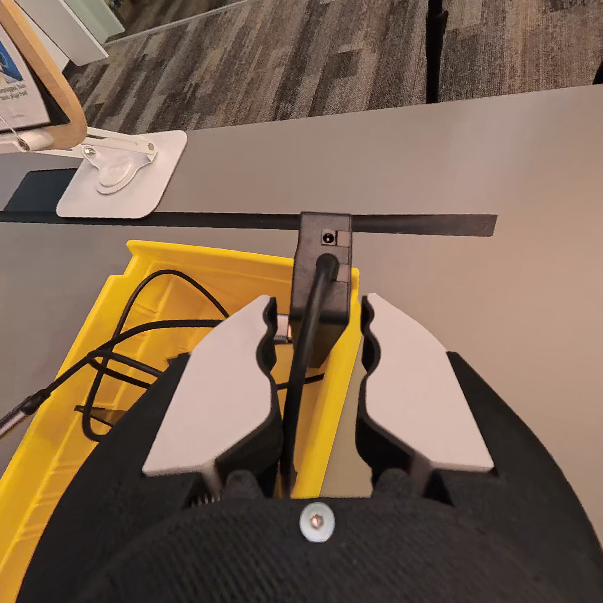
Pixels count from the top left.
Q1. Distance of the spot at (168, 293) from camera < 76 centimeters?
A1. yes

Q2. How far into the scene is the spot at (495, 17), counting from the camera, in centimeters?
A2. It's 135 centimeters away.

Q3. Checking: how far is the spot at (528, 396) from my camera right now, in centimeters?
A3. Roughly 21 centimeters from the viewpoint.

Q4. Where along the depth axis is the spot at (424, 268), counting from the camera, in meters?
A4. About 0.28 meters.

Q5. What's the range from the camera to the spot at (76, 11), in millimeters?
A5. Maybe 2750 millimeters.

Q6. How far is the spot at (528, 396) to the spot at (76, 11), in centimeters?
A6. About 409 centimeters, straight-line.

